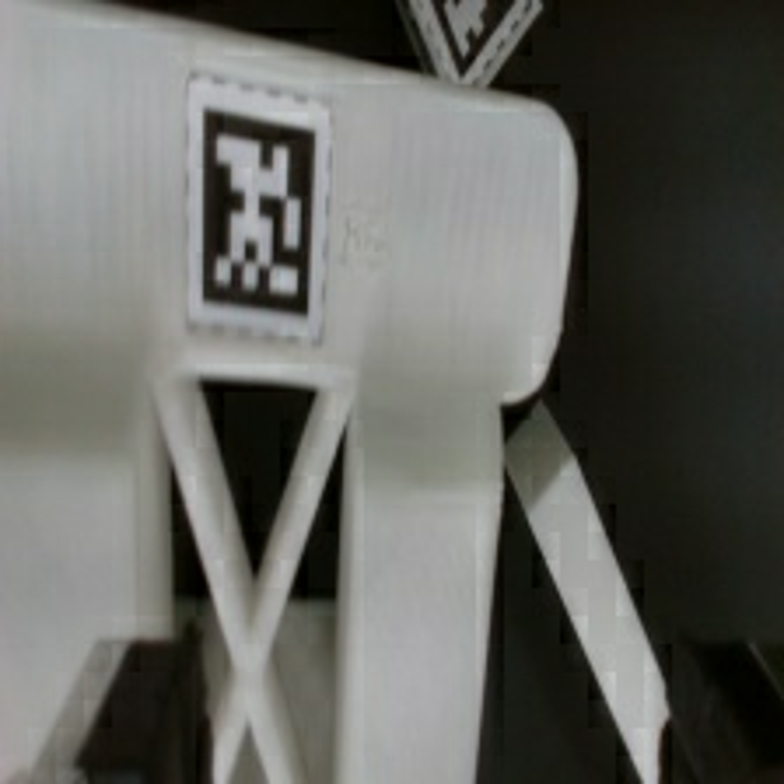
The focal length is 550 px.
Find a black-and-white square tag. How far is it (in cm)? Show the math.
Pixel: (257, 159)
Edge pixels: (190, 208), (327, 208)
Size in the image = 327 - 190 = 137 px
Real size ≈ 2.6 cm
Distance = focal length * real size / size in the image = 550 * 2.6 / 137 = 10.4 cm
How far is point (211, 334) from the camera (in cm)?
11.5
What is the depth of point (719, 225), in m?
0.22
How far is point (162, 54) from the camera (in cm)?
9.9
